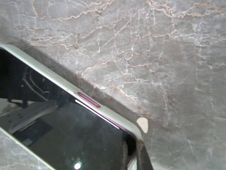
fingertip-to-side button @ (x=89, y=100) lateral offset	left by 3.2 cm
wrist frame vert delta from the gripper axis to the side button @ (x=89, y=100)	up by 2.5 cm
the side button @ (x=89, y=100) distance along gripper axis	2.2 cm
